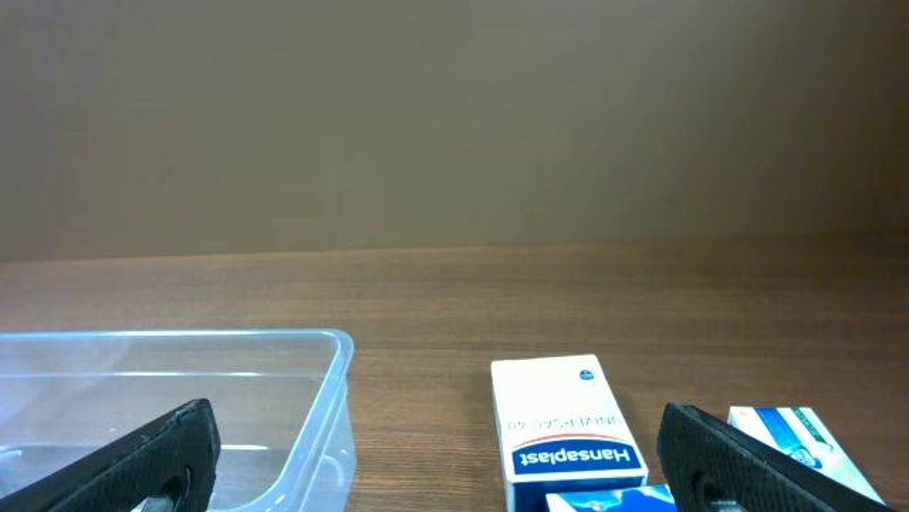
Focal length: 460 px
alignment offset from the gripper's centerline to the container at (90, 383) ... left: 25.3 centimeters, down: 14.3 centimeters
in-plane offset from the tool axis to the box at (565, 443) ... right: 6.9 centimeters, down: 14.8 centimeters
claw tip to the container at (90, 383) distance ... 34.1 centimeters
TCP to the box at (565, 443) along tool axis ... 13.5 centimeters
